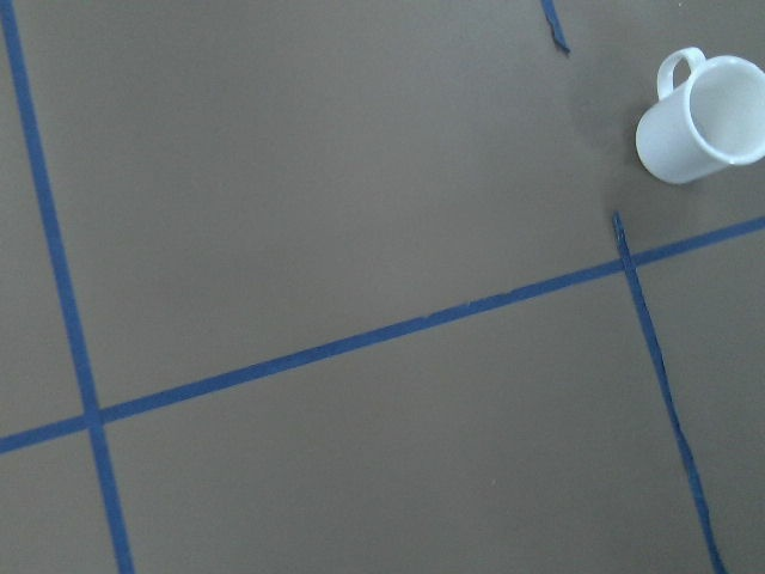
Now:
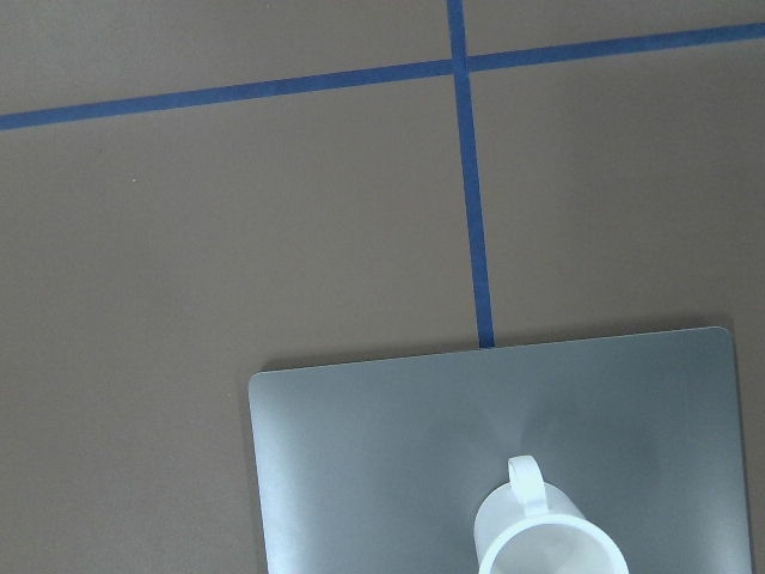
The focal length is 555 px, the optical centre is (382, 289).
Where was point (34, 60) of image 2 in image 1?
out of view
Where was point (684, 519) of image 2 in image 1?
out of view
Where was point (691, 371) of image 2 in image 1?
out of view
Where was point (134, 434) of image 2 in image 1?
out of view
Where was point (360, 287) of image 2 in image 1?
out of view
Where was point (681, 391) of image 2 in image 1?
out of view
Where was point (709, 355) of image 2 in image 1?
out of view
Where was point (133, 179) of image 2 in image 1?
out of view
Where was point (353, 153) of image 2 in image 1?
out of view
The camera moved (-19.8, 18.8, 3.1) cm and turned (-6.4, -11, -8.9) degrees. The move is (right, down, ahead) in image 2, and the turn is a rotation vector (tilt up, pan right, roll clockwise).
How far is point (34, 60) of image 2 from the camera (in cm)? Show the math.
In image 1: out of view, so can't triangulate
Depth by eye ~ 38.6 cm
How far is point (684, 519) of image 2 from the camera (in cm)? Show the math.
In image 1: out of view, so can't triangulate
Depth by eye ~ 35.8 cm
